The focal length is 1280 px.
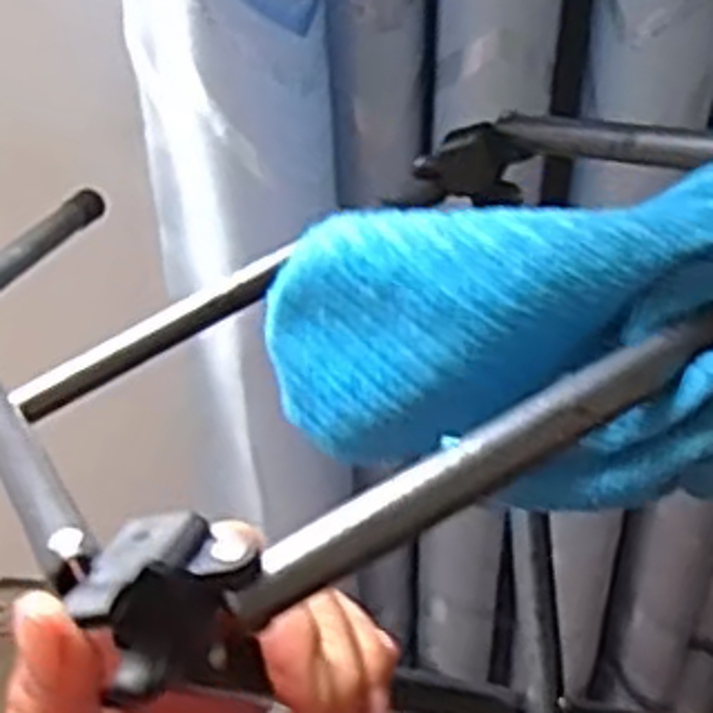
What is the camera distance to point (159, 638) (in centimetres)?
27.5

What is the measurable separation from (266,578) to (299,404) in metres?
0.109

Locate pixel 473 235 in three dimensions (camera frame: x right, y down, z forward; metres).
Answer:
(0.031, -0.033, 0.342)

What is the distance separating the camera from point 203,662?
0.289m

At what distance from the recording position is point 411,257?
35.4cm

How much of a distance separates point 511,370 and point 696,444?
50mm

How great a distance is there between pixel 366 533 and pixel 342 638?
4.1 centimetres

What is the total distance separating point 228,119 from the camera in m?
0.585

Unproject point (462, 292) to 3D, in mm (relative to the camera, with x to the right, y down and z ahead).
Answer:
(28, -17, 338)

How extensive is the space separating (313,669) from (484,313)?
100mm

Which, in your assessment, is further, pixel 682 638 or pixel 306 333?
pixel 682 638

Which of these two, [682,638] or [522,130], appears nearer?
[522,130]

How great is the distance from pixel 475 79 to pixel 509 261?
11.47 inches

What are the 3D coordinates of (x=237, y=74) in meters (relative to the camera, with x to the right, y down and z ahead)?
(-0.053, -0.126, 0.565)

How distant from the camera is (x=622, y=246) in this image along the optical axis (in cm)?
31.0

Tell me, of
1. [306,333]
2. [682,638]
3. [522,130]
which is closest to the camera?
[306,333]

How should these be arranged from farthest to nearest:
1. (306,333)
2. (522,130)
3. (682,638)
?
(682,638), (522,130), (306,333)

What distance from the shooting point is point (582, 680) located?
998mm

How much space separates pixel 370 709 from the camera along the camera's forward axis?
321mm

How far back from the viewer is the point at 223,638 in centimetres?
29.1

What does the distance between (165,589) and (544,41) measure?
397 mm

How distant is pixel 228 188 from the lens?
619mm
